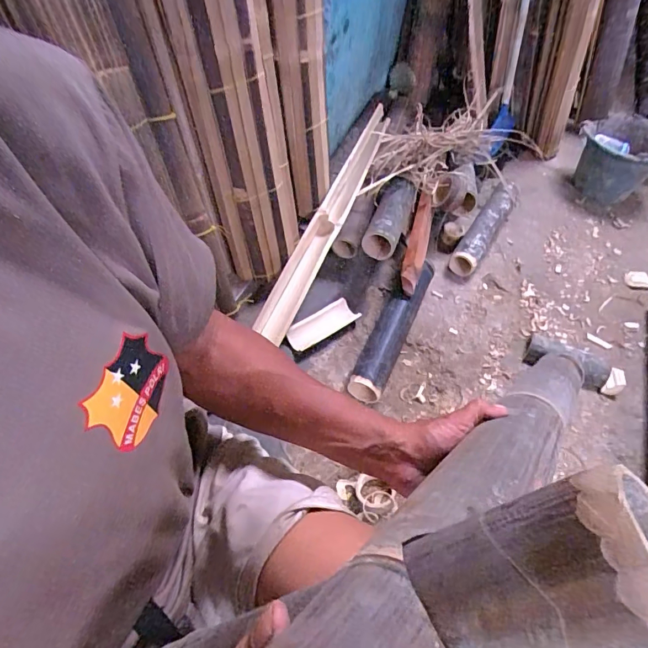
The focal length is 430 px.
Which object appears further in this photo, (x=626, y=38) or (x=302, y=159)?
(x=626, y=38)

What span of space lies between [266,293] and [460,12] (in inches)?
42.64

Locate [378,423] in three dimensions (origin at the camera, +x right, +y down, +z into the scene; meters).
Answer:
(0.054, 0.098, 0.427)

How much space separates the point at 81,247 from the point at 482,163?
4.231 ft

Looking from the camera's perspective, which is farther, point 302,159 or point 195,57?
point 302,159

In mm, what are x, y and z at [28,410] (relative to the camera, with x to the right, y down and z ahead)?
(-124, 37, 181)

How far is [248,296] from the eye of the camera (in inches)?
36.71

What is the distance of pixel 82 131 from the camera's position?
0.616ft

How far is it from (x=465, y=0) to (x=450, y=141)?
489 millimetres

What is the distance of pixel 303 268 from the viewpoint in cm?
97.7

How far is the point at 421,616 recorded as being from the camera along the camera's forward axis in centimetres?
17.7

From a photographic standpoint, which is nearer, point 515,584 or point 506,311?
point 515,584

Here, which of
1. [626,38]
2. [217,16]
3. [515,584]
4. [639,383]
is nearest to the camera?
[515,584]

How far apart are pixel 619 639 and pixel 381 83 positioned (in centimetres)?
166.7

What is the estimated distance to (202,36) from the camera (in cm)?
62.8

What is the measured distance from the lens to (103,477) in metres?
0.22

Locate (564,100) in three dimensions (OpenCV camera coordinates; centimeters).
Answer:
(79.4, -73.9, 142.1)

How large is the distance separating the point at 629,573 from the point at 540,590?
0.03m

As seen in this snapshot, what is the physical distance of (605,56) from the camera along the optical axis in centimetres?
141.2

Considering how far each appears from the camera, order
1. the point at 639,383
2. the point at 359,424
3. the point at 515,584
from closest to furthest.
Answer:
the point at 515,584
the point at 359,424
the point at 639,383

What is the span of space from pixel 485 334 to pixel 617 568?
2.849 feet

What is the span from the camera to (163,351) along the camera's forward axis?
0.826 ft

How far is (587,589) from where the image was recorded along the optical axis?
0.15 m
